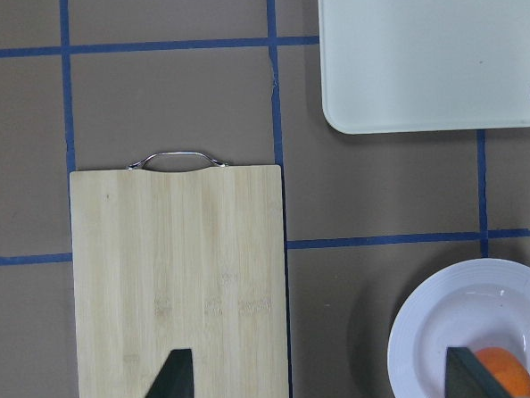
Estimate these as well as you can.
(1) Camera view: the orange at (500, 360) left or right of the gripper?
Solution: Pretty sure it's right.
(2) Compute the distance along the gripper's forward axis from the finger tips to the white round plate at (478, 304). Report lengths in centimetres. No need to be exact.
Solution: 32 cm forward.
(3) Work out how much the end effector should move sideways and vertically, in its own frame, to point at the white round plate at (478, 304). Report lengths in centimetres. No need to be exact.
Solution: You'd move 21 cm to the right and 9 cm down.
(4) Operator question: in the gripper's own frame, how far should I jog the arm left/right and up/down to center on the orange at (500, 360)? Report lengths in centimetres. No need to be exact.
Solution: To line the gripper up with the orange at (500, 360) in its own frame, it should move 22 cm to the right and 14 cm down.
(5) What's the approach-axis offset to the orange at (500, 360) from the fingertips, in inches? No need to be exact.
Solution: 11 in forward.
